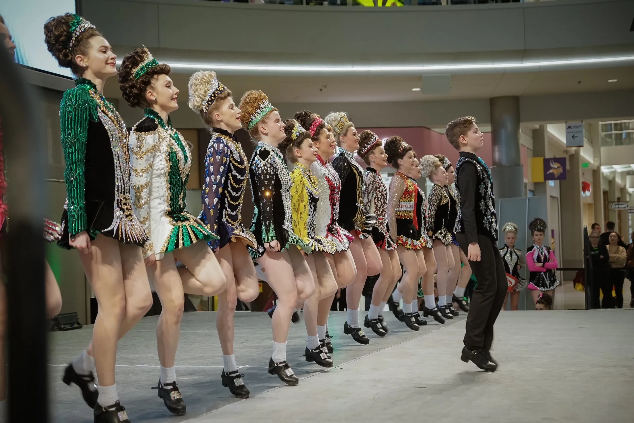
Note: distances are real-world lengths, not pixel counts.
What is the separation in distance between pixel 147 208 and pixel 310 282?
4.22ft

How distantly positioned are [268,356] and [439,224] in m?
3.22

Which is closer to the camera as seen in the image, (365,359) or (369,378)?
(369,378)

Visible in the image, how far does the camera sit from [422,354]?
4934 millimetres

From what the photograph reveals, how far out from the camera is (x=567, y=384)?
3.69m

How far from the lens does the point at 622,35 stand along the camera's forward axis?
10789mm

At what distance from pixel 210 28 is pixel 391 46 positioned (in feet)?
9.41

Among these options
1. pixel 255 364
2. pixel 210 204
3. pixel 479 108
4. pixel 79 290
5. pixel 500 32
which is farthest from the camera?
pixel 479 108

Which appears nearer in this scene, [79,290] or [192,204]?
[79,290]

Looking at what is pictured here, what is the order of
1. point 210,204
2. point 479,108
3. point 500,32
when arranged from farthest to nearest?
point 479,108 → point 500,32 → point 210,204

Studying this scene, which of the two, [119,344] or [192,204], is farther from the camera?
[192,204]

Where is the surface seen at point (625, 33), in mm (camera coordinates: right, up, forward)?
(4877, 2816, 10789)

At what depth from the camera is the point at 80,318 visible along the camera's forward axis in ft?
27.4

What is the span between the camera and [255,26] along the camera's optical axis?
10617 millimetres

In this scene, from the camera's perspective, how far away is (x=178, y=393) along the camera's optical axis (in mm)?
3154

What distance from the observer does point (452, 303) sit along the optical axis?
7.96 meters

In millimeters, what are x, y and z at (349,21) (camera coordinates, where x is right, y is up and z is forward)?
(519, 3034, 10867)

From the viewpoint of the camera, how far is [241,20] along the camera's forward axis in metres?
10.5

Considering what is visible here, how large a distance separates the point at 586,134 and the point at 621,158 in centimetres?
162

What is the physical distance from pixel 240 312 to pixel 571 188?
547 inches

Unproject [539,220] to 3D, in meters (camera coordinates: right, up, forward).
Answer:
(3.16, -0.13, 9.66)

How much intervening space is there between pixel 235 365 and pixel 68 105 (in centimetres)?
162

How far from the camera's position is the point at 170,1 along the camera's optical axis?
10117 millimetres
